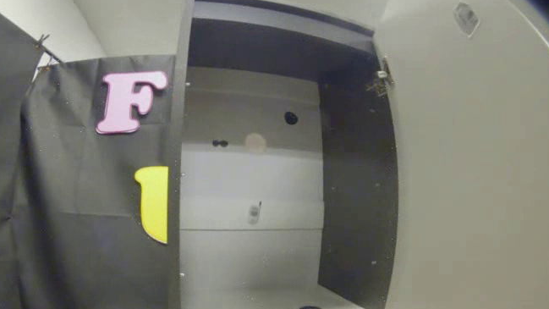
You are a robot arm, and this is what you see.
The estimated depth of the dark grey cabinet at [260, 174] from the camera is 67.2 cm.
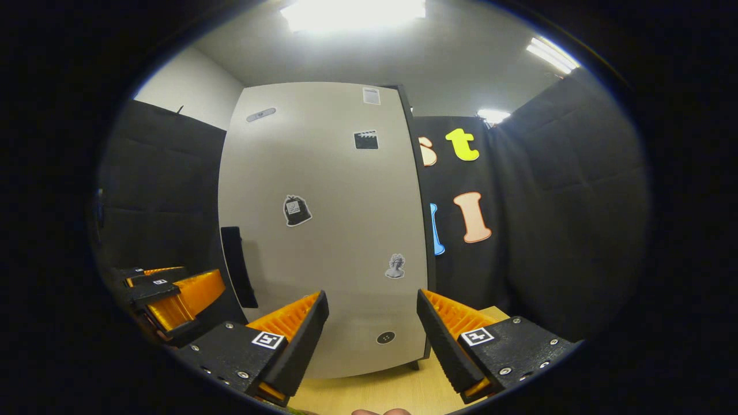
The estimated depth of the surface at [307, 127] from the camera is 27.3 cm.
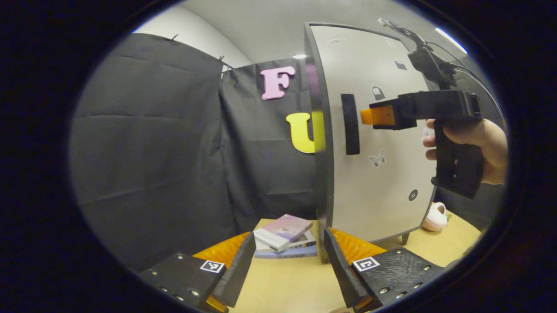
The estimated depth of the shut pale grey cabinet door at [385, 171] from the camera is 30.8 cm.
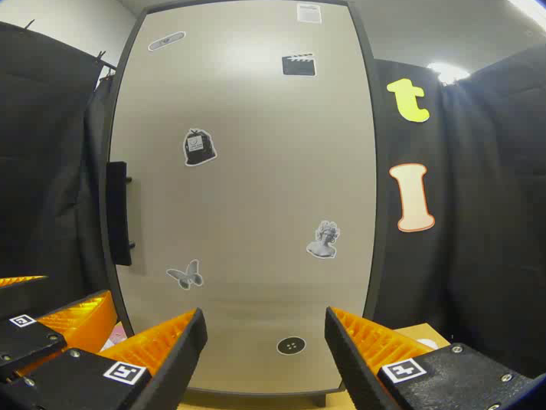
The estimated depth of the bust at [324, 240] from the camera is 29.0 cm.
